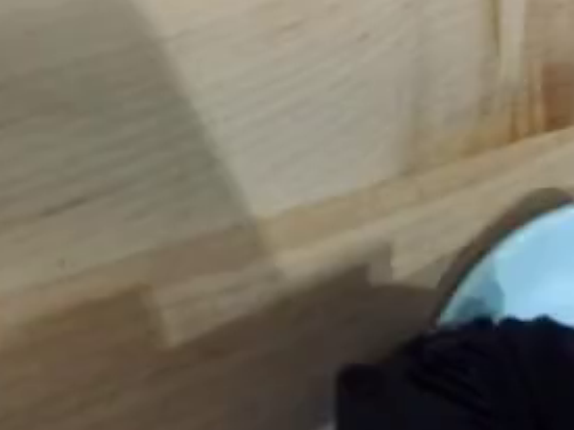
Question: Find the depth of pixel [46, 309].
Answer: 12.3 cm

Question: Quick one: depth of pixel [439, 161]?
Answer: 18.0 cm

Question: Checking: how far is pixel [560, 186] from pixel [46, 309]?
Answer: 15.3 cm

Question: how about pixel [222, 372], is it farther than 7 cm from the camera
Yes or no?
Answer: yes

